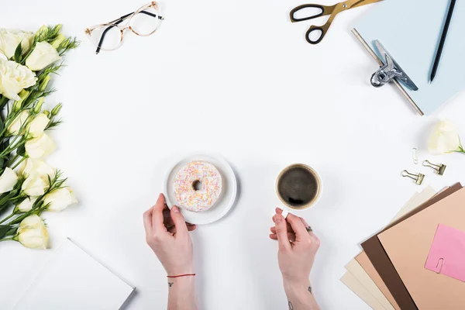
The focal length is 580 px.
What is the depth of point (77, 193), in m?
1.223
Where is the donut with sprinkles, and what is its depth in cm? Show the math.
Location: (198, 186)
Endpoints: (187, 209), (208, 163)
Size in the image = sqrt((208 - 187)**2 + (209 - 163)**2) = 51 px
Real size ~ 10.1 cm
Distance from the camera = focal length * real size / size in the image = 580 * 10.1 / 51 = 114.9 cm
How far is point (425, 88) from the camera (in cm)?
111.7
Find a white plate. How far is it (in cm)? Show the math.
Location: (221, 201)
Endpoints: (164, 184), (236, 194)
Size in the image = sqrt((236 - 164)**2 + (194 - 184)**2) = 73 px
Real size ~ 14.6 cm
Distance from the camera = focal length * real size / size in the image = 580 * 14.6 / 73 = 116.0 cm
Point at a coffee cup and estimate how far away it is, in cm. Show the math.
Location: (298, 187)
Endpoints: (285, 216), (306, 165)
Size in the image = sqrt((306 - 285)**2 + (216 - 165)**2) = 55 px
Real size ~ 10.8 cm
Distance from the camera = focal length * real size / size in the image = 580 * 10.8 / 55 = 113.9 cm
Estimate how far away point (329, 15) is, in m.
1.153
